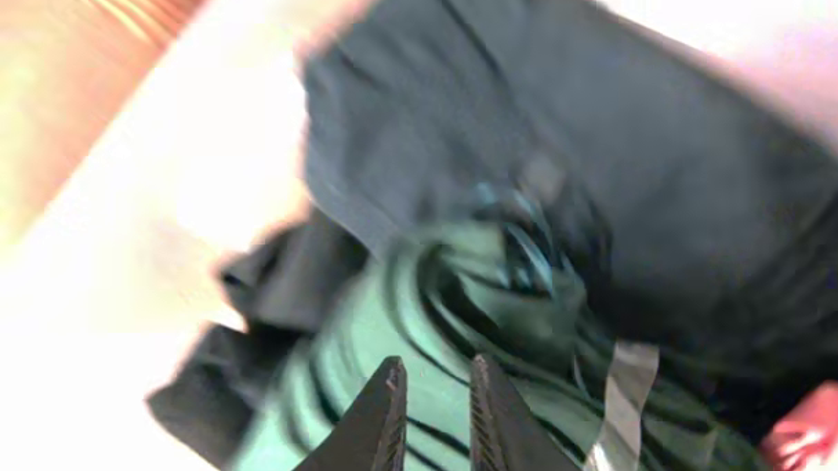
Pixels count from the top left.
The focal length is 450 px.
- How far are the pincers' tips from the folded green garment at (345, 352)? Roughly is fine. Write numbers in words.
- two inches
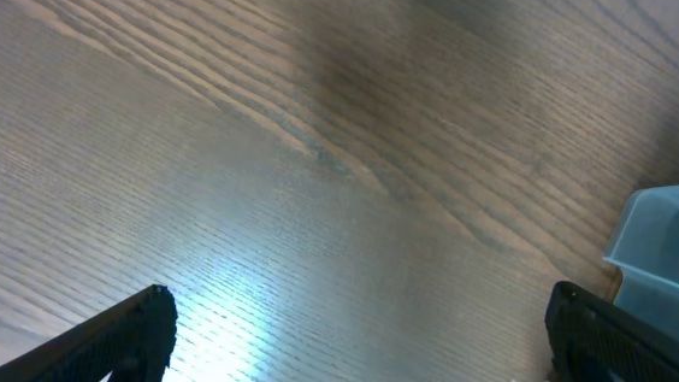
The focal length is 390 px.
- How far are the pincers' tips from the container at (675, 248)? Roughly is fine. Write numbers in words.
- nine inches
